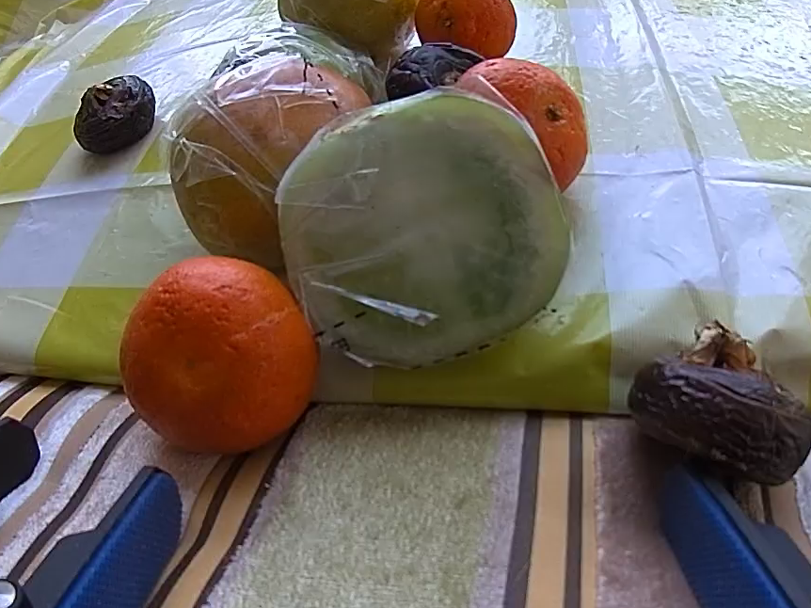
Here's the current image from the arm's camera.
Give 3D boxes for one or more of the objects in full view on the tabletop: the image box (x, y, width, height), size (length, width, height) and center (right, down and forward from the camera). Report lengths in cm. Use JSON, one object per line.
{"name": "plastic-wrapped green melon", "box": [277, 89, 293, 278], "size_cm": [5.9, 4.2, 4.7], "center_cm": [0.5, -1.2, 12.8]}

